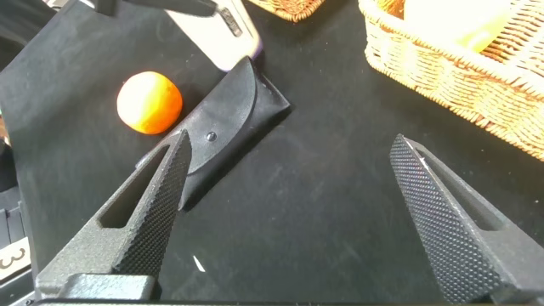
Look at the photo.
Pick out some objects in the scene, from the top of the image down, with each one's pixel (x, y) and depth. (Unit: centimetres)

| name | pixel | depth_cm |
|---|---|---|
| yellow fruit | [473, 25] | 19.4 |
| wicker basket | [499, 89] | 17.4 |
| orange fruit | [148, 102] | 31.4 |
| black leather glasses case | [244, 104] | 27.8 |

